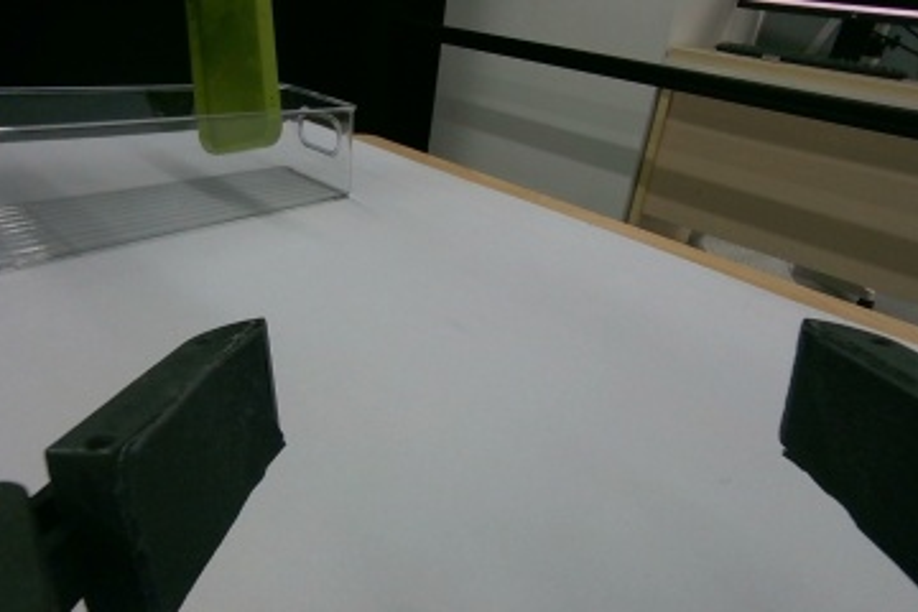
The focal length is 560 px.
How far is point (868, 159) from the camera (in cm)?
116.7
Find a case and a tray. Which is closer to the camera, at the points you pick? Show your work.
Case: pixel (235, 75), depth ≈ 39.5 cm
Tray: pixel (131, 205), depth ≈ 34.8 cm
Depths: 34.8 < 39.5
Closer to the camera: tray
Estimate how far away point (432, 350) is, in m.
0.280
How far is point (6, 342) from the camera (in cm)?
24.3
